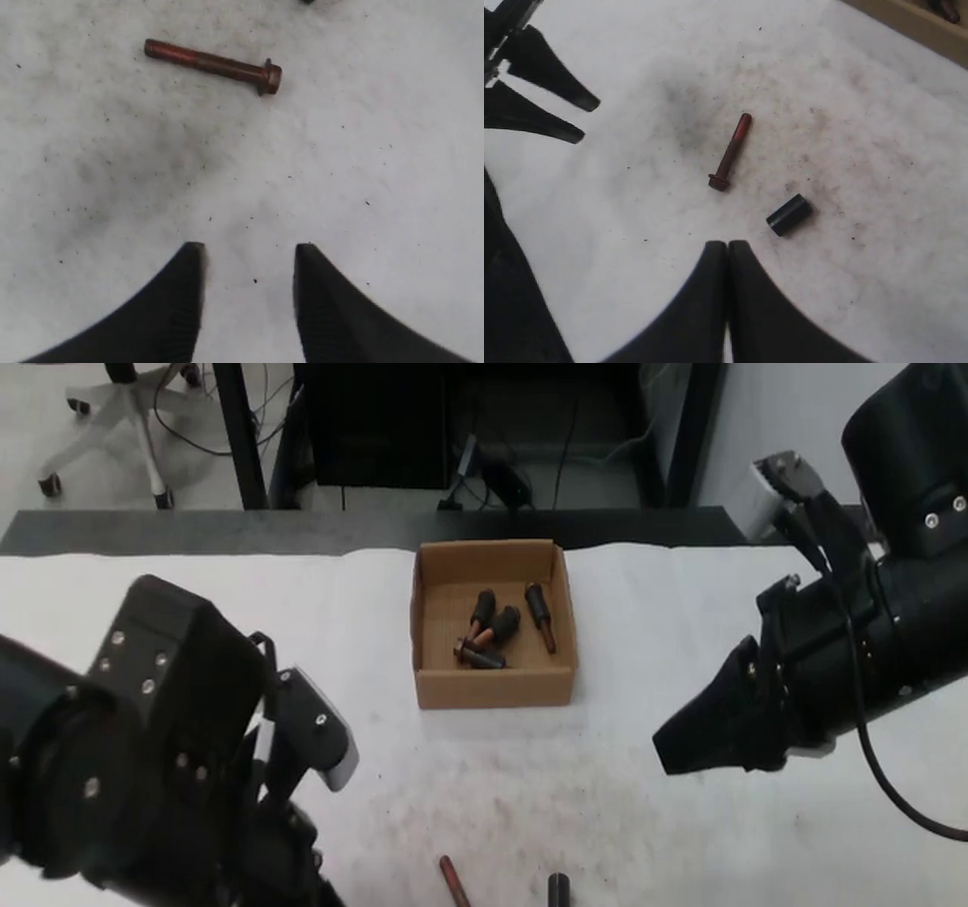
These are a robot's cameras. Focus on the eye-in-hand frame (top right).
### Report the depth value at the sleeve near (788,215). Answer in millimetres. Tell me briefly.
The distance from the camera to the sleeve near (788,215) is 280 mm.

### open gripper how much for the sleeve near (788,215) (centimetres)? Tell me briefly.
The span of the sleeve near (788,215) from edge to edge is 1.7 cm.

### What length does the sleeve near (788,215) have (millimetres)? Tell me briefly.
The estimate for the length of the sleeve near (788,215) is 34 mm.

